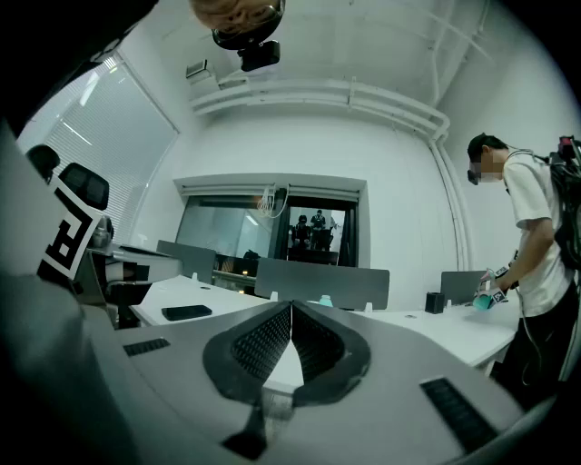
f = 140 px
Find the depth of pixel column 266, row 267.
0.82 meters
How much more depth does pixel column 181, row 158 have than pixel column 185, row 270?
0.45 meters
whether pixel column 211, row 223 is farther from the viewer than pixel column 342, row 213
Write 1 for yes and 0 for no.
1
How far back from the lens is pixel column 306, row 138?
1.27 meters
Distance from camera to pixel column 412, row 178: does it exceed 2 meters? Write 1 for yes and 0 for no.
0
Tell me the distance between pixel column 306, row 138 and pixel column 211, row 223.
1.62 meters
